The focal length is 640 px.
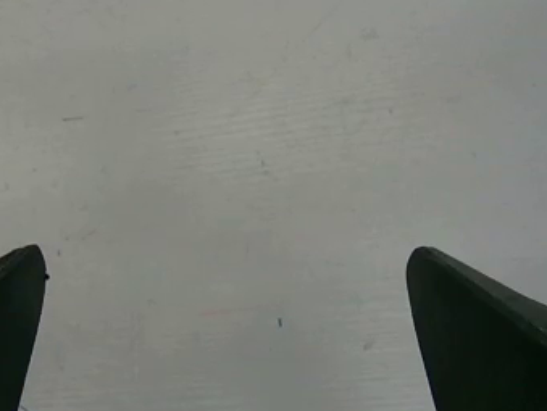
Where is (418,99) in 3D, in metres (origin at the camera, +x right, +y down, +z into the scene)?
(0.070, -0.052, 0.313)

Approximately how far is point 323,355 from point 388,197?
3.25 inches

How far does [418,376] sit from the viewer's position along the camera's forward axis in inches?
12.27

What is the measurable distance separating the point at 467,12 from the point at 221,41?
12.1 cm

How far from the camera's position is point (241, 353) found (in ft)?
1.02

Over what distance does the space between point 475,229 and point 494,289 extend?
200mm

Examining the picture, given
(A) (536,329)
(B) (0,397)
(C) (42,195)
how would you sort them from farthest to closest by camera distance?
(C) (42,195) → (B) (0,397) → (A) (536,329)

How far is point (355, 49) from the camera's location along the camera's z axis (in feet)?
1.02

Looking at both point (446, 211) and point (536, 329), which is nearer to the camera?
point (536, 329)

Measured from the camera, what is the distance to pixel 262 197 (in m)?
0.31

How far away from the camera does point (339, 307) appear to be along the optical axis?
31.1 centimetres

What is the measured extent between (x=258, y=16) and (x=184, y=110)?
0.06 meters

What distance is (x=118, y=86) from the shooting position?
309 mm

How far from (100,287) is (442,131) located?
0.18 meters

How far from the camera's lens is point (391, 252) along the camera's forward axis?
0.31 metres

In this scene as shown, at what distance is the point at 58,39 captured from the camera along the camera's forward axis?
0.31m

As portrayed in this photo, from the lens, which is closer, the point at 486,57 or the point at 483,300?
the point at 483,300

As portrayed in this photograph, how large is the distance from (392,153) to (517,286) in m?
0.09

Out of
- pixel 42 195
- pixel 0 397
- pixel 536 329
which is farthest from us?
pixel 42 195

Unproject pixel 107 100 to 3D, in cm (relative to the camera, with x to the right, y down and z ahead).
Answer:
(-8.3, -5.2, 30.9)

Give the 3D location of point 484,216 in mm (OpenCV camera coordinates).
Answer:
(101, 5, 313)

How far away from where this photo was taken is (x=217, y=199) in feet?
1.02

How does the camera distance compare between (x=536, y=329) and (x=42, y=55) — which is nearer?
(x=536, y=329)
